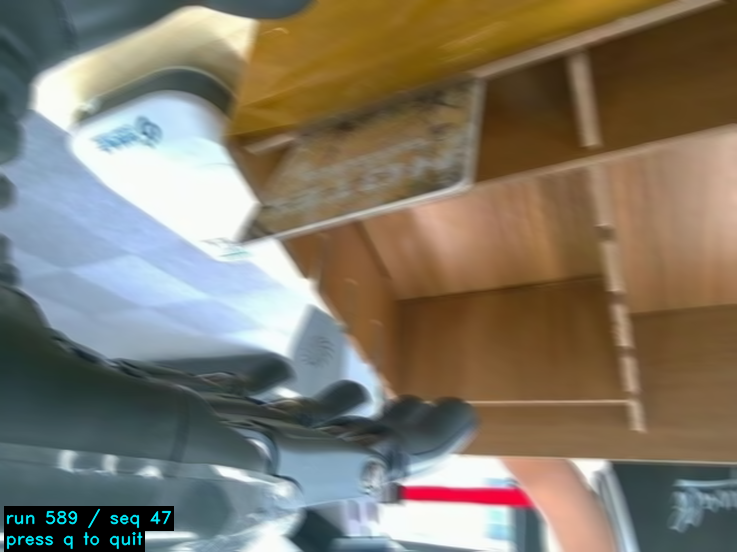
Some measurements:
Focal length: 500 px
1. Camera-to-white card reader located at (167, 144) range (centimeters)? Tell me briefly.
Estimated at 20.1 centimetres.
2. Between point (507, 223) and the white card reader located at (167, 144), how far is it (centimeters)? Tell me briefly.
It's about 14.0 centimetres.
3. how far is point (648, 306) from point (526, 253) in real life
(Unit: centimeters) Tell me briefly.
It's about 5.4 centimetres.
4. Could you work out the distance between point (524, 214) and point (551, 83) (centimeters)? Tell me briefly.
Best guess: 6.1 centimetres.
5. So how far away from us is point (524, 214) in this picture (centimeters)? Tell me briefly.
Somewhere near 18.7 centimetres.
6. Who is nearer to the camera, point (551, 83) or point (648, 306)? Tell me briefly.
Closer: point (551, 83)
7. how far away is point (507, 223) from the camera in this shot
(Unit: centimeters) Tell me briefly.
Depth: 19.2 centimetres.
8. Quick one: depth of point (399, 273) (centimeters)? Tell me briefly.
The depth is 22.2 centimetres.
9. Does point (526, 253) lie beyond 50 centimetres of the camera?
no
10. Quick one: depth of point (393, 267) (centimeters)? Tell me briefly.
Estimated at 22.0 centimetres.
